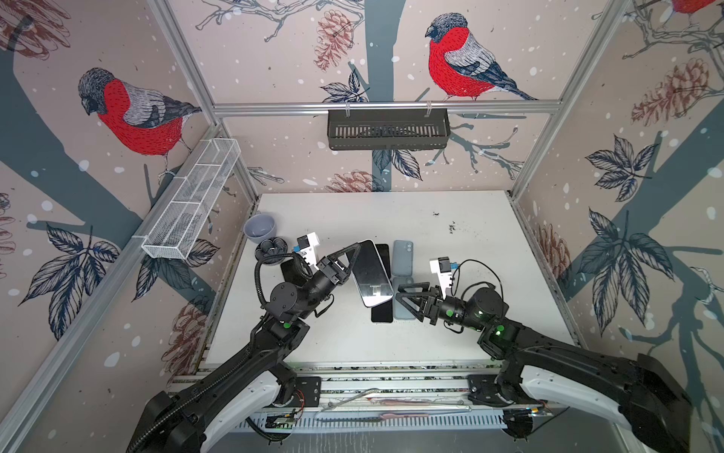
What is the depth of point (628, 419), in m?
0.46
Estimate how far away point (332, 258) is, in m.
0.63
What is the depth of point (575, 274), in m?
0.91
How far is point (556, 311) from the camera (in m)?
0.90
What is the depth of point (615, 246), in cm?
74.7
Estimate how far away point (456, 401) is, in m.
0.74
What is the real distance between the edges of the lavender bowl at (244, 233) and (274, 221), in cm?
11.8
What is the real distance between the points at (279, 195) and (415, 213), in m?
0.63
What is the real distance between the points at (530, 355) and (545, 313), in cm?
44.2
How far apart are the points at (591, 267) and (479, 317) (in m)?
0.52
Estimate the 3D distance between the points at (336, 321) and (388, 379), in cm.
23.0
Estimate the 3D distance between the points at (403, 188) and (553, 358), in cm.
88.4
